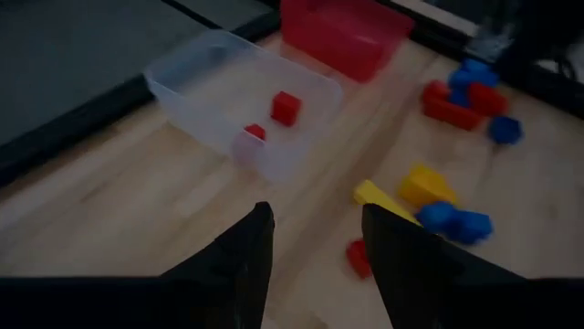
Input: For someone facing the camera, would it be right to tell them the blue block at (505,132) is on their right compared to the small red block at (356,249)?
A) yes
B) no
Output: B
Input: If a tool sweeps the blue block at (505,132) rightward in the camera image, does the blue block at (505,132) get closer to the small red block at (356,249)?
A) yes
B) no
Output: B
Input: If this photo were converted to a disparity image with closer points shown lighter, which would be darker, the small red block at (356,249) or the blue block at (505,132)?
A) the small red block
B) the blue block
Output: B
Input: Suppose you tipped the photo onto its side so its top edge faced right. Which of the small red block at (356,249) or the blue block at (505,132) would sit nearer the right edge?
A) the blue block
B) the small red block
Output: A
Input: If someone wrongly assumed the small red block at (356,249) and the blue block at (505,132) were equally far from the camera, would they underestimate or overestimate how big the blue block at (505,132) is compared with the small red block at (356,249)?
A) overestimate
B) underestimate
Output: B
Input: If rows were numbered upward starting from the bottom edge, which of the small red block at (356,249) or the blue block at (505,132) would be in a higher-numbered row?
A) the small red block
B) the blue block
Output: B
